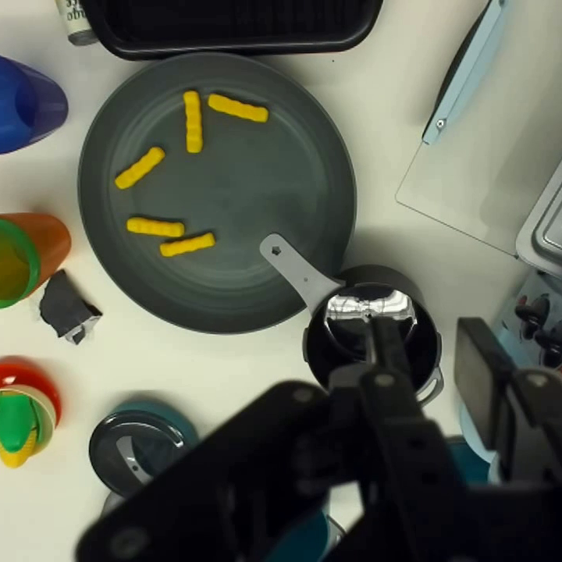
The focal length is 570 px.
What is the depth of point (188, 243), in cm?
54.4
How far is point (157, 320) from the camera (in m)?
0.59
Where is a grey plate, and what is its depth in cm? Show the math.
Location: (265, 184)
Edges: (122, 289), (309, 95)
Apparent size = √((309 − 122)² + (289 − 95)²) = 269 px
True size ≈ 25.1 cm
Distance = focal length × true size / apparent size = 570 × 25.1 / 269 = 53.2 cm
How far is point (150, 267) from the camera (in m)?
0.56
